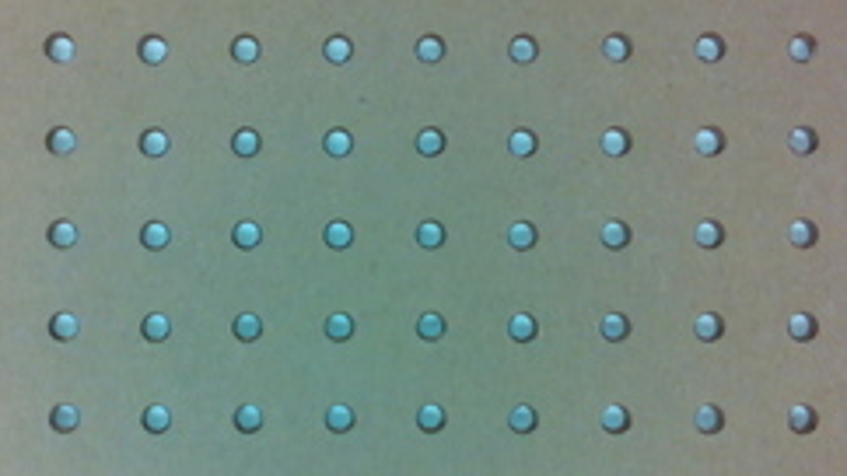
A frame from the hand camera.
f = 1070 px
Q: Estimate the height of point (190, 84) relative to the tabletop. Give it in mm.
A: 0 millimetres
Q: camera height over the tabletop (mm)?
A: 297 millimetres
